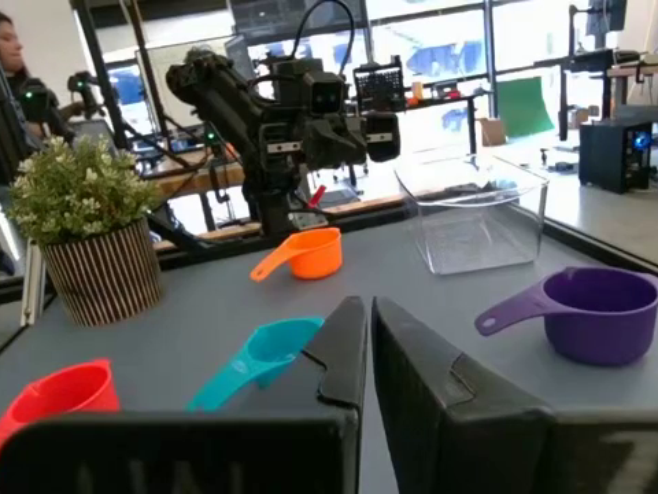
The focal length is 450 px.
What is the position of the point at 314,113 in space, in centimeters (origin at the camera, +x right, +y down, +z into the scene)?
(-1.7, -16.3, 54.9)

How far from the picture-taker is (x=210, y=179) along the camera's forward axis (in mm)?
1874

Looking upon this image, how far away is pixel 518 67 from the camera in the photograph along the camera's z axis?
425.4 centimetres

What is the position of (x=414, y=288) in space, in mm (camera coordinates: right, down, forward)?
(103, 50, 539)

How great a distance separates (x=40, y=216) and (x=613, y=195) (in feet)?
10.877

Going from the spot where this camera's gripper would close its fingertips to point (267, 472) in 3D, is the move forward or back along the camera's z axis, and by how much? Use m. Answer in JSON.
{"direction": "back", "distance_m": 0.073}

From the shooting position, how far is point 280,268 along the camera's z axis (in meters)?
0.675

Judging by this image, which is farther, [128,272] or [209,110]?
[209,110]

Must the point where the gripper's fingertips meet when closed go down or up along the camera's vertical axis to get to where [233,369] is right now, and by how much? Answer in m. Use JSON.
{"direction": "down", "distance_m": 0.074}

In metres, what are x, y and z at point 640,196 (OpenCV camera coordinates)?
(2.007, -0.322, 2.841)

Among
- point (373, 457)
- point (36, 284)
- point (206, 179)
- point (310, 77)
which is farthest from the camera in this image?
point (206, 179)

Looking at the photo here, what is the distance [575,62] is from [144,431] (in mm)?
4206

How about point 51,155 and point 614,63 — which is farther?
point 614,63

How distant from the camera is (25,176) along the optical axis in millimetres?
542

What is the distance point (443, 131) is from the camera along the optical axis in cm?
440.2

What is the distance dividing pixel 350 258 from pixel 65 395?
397 mm

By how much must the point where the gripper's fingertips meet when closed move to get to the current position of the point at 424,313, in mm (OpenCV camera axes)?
(90, 52, 372)

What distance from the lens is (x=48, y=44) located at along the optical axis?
3.437 metres

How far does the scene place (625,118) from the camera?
3095 mm

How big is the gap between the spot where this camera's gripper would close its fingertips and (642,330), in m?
0.330

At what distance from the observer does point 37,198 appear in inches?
20.99

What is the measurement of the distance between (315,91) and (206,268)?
347 mm

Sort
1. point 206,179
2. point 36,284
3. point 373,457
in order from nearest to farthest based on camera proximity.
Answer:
point 373,457, point 36,284, point 206,179

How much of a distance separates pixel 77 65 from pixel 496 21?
11.883 feet

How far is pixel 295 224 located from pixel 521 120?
13.928 ft

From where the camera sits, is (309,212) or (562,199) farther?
(562,199)

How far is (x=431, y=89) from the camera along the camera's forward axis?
422.5cm
